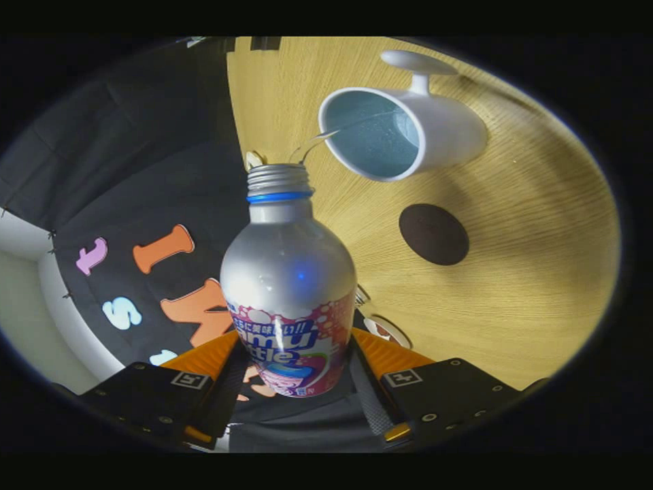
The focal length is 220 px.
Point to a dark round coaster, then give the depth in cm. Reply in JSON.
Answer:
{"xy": [433, 234], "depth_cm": 27.5}

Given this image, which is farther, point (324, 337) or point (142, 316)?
point (142, 316)

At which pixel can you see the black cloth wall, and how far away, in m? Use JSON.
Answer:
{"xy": [141, 190], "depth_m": 0.714}

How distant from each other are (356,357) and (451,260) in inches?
9.68

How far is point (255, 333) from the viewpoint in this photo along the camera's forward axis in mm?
85

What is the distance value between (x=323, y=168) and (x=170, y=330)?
0.85m

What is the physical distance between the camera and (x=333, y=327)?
0.09 metres

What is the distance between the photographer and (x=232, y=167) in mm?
856

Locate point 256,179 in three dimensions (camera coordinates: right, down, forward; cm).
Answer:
(-2.8, -3.7, 8.4)

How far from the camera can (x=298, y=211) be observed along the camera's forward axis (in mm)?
90

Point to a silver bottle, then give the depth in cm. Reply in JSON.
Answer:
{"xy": [288, 272], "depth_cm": 8.0}

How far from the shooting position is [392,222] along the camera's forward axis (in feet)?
1.14

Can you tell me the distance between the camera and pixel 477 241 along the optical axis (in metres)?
0.21

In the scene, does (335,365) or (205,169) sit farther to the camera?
(205,169)

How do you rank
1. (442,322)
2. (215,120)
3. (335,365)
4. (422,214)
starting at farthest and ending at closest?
(215,120), (442,322), (422,214), (335,365)

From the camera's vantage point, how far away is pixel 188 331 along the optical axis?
0.57 meters

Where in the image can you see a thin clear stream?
[318,139]

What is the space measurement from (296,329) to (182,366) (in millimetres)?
67

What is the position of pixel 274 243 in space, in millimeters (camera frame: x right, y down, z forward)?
(-20, -1, 84)

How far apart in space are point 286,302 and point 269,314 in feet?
0.04

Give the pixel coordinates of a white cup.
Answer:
(403,129)

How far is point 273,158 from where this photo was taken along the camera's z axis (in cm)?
56.7

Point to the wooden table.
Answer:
(529, 272)
